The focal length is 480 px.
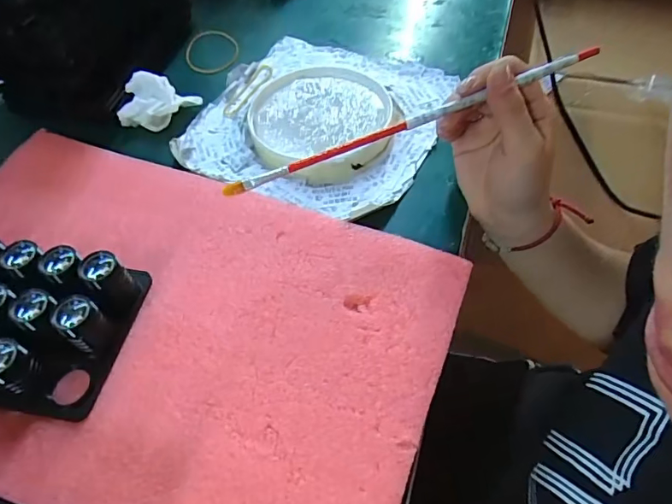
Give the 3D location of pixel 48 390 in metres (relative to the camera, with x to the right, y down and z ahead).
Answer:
(-0.165, 0.080, 0.277)

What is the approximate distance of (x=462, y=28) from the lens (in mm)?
500

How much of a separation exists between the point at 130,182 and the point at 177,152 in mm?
45

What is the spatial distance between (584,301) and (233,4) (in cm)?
47.8

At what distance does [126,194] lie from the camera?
36.9 cm

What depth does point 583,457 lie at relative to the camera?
0.303m

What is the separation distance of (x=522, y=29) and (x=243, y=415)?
0.598 meters

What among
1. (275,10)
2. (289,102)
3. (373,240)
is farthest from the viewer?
(275,10)

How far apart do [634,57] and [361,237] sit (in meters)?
0.493

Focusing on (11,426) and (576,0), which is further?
(576,0)

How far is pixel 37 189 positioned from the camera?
1.222 feet

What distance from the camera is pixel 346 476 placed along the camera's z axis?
24.7 centimetres

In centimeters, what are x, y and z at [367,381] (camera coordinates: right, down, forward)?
(1.8, 7.4, 27.5)

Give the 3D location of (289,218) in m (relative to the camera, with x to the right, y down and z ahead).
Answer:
(-0.033, -0.024, 0.345)

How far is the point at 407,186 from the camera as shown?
1.210 ft

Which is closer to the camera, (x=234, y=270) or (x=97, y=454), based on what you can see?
(x=97, y=454)

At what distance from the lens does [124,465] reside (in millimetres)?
257

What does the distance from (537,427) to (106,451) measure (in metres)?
0.367

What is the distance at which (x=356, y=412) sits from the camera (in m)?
0.265

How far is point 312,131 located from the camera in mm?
392

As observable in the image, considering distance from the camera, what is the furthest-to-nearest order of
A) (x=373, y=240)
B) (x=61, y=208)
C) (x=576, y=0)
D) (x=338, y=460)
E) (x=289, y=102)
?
(x=576, y=0) → (x=289, y=102) → (x=61, y=208) → (x=373, y=240) → (x=338, y=460)

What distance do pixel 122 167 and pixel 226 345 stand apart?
185 millimetres

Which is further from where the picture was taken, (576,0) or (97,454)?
(576,0)
